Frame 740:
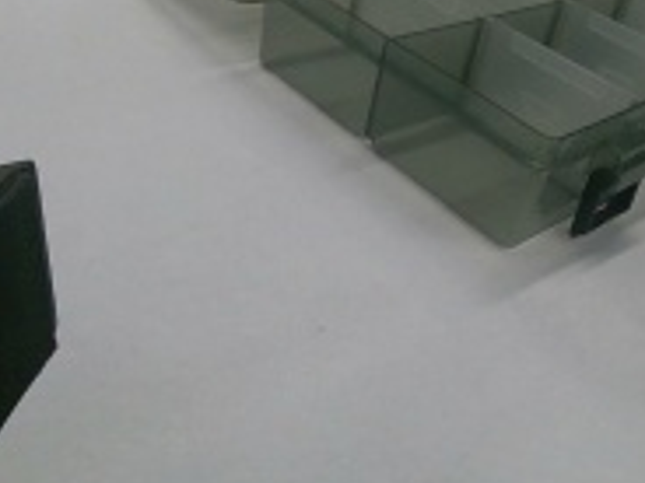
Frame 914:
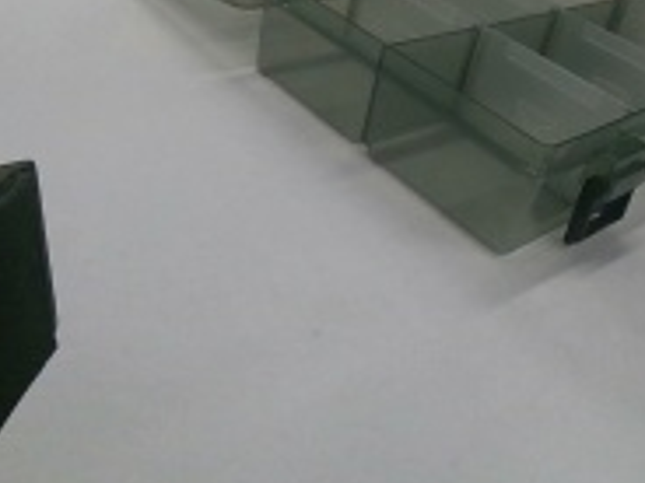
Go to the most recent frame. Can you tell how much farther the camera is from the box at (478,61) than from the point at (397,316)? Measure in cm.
6.1
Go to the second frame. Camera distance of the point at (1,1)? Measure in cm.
29.8
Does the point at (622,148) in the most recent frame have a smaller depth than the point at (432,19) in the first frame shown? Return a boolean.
True
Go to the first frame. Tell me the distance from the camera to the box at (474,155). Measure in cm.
21.9
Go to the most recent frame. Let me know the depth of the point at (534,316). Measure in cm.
21.0
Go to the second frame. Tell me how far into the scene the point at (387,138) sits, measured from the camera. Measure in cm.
24.6
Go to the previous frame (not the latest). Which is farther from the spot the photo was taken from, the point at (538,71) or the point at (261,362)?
point at (538,71)
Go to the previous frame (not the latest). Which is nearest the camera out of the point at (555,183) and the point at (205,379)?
point at (205,379)
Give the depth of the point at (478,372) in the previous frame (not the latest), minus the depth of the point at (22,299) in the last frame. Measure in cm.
10.6
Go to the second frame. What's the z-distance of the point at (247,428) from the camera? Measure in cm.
16.7
